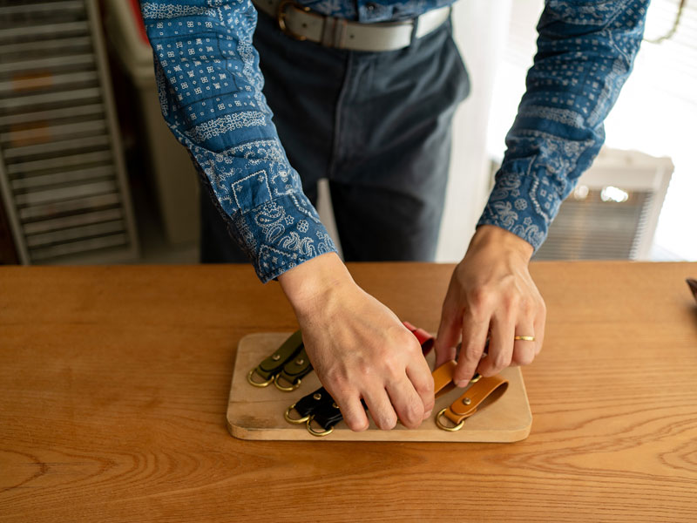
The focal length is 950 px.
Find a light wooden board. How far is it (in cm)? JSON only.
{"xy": [274, 403], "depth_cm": 94.5}
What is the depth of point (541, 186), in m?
0.986
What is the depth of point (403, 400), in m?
0.853
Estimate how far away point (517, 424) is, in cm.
91.5
